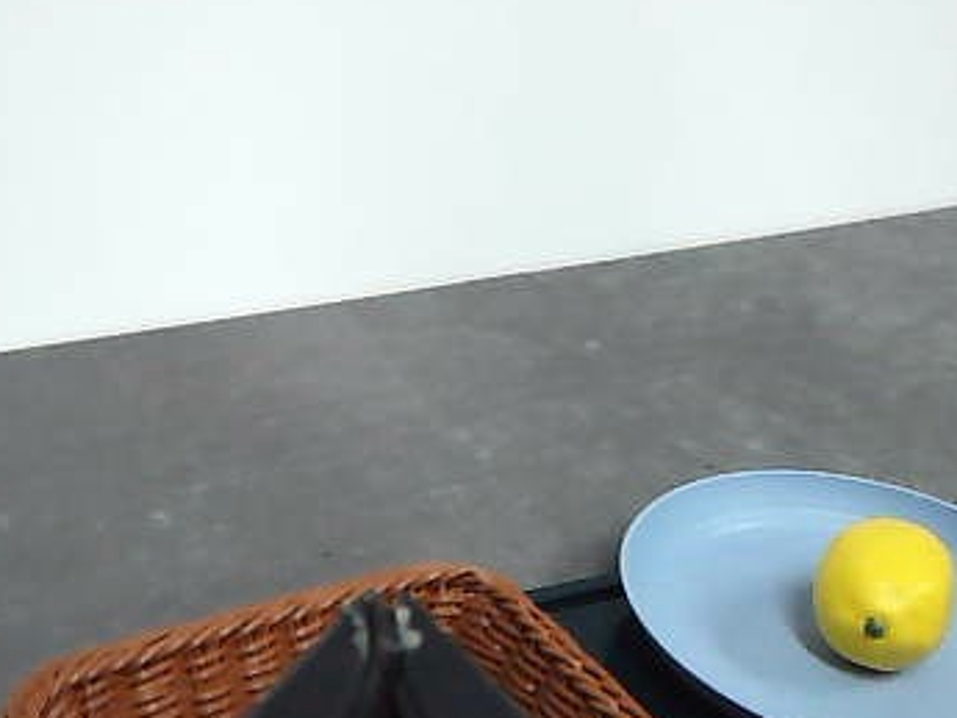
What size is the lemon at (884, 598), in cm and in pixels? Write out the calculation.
Physical span: about 6.1 cm
Edge pixels: (884, 519), (884, 669)
Span in pixels = 669 - 519 = 150 px
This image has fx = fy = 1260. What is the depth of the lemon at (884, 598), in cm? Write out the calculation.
Distance = focal length * physical span / span in pixels = 1260 * 6.1 / 150 = 51.2 cm
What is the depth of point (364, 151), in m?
0.81
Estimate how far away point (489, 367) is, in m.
0.77
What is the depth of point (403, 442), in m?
0.69
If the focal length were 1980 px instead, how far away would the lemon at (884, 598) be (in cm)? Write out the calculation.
Distance = focal length * physical span / span in pixels = 1980 * 6.1 / 150 = 80.5 cm
